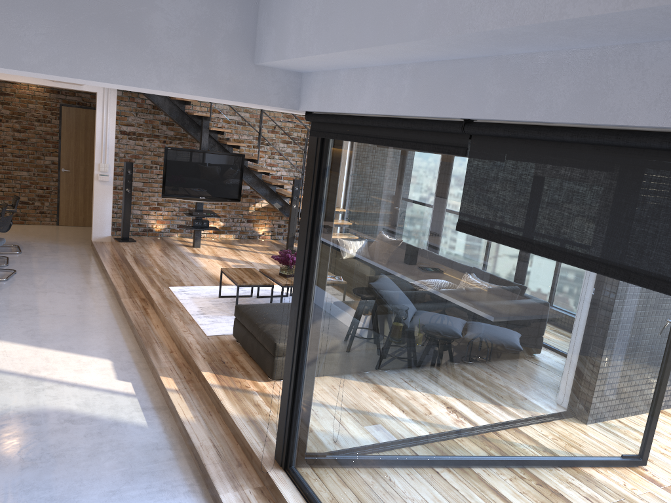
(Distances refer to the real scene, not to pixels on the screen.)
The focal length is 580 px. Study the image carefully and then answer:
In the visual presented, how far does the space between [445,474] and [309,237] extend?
1440mm

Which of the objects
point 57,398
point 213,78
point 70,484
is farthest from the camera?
point 57,398

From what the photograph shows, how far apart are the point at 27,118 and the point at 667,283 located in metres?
10.6

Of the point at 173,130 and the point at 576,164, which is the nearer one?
the point at 576,164

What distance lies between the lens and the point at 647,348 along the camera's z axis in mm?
1483

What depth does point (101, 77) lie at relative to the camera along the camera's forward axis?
250cm

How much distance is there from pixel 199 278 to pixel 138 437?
3.57 meters

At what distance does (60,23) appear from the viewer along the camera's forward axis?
7.82ft

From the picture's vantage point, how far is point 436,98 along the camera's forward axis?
197 cm

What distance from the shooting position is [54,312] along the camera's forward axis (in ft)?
20.0

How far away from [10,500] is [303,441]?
1.62 meters

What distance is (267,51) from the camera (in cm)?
263

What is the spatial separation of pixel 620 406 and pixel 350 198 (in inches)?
63.0

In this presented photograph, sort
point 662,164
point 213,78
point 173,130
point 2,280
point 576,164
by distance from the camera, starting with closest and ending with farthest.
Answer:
point 662,164
point 576,164
point 213,78
point 2,280
point 173,130

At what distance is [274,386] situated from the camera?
4523mm

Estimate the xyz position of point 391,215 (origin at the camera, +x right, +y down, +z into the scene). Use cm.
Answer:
(24, -20, 251)

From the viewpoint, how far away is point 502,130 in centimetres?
174

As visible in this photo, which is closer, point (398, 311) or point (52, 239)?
point (398, 311)

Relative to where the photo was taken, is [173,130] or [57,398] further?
[173,130]

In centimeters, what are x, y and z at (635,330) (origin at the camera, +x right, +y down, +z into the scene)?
(78, 18, 151)

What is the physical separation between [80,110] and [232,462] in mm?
8466

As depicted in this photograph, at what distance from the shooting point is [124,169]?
868 cm

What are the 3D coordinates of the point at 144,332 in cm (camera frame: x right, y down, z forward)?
(-183, 69, 557)
